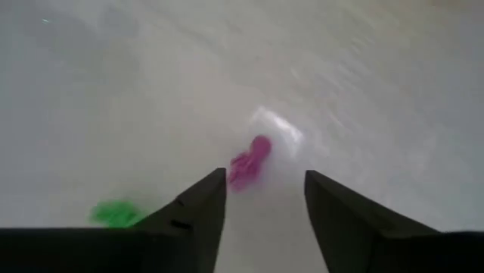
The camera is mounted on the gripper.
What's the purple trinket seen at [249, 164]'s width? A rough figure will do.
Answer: 17 millimetres
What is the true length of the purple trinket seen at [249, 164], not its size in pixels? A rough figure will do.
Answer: 35 millimetres
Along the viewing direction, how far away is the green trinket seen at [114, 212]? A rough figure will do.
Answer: 145 millimetres
